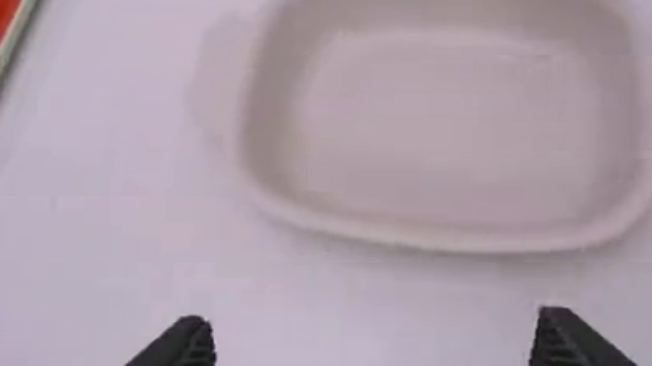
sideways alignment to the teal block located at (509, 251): not in the image
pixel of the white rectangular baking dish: (440, 232)
